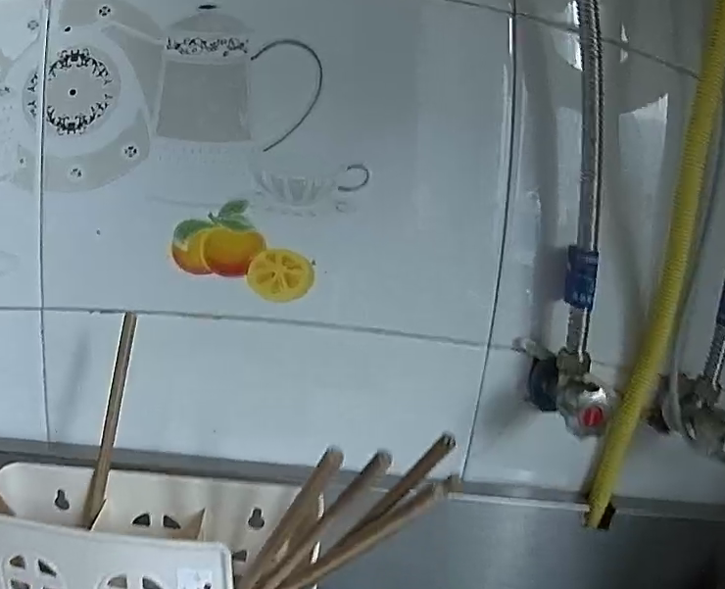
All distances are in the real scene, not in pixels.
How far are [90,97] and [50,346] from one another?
0.623 ft

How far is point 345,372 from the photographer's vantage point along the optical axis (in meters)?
0.434

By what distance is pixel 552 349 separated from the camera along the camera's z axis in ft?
1.461

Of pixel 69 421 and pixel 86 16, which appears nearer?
pixel 86 16

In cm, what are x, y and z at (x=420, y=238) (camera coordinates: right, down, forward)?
(4.2, -4.0, 42.5)

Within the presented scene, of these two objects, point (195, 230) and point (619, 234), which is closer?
point (195, 230)

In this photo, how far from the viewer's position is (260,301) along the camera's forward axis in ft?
1.377

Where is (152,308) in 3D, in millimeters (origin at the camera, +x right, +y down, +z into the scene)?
(-148, 7, 412)

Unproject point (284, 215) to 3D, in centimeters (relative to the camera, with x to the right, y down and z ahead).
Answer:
(-5.1, -5.5, 41.3)

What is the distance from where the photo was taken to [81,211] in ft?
1.300

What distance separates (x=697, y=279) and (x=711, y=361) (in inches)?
2.48

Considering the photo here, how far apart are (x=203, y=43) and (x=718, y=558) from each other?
609 millimetres

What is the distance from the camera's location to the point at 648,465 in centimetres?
46.7

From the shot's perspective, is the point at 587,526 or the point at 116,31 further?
the point at 587,526

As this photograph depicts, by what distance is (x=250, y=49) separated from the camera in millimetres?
393

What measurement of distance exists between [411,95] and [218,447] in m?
0.294

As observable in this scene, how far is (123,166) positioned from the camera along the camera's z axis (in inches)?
15.57

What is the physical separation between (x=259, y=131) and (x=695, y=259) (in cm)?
32.6

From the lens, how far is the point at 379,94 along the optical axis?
40.7 centimetres

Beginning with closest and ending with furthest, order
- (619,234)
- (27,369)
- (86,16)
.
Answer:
(86,16), (27,369), (619,234)

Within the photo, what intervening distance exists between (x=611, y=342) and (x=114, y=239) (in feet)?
1.241

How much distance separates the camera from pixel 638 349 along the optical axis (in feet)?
1.482

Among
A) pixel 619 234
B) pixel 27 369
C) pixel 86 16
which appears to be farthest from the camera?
pixel 619 234
